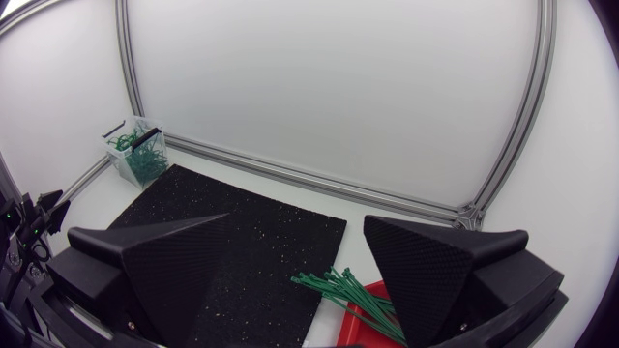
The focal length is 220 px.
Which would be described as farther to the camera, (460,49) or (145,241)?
(460,49)

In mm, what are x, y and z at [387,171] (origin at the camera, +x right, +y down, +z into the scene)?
(231, 23, 554)

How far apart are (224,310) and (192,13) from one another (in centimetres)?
75.5

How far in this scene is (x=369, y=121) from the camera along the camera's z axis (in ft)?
1.636

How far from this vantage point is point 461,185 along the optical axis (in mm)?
477

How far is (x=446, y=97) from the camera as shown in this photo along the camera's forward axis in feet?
1.275

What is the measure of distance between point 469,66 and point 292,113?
0.452m

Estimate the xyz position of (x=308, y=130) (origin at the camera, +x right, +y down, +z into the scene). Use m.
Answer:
(0.020, -0.087, 0.577)

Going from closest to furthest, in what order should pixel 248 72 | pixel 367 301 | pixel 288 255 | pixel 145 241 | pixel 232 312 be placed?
1. pixel 145 241
2. pixel 367 301
3. pixel 232 312
4. pixel 288 255
5. pixel 248 72

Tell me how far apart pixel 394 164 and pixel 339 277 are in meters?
0.331

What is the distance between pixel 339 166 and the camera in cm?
60.4

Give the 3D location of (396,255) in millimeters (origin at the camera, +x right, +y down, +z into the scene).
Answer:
(41, 40, 82)

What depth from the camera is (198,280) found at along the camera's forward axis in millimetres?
77

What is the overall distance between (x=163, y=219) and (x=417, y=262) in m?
0.604

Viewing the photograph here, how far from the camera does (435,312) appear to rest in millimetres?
52

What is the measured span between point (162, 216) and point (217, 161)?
0.904ft

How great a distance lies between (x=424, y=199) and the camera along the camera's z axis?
546mm

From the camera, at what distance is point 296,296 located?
14.59 inches

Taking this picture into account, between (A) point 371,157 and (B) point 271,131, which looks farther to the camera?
(B) point 271,131

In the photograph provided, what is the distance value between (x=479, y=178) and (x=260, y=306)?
60.6 centimetres

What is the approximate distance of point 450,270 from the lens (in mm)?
50

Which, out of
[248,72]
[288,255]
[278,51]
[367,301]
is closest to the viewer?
[367,301]

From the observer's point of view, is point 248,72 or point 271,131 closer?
point 248,72
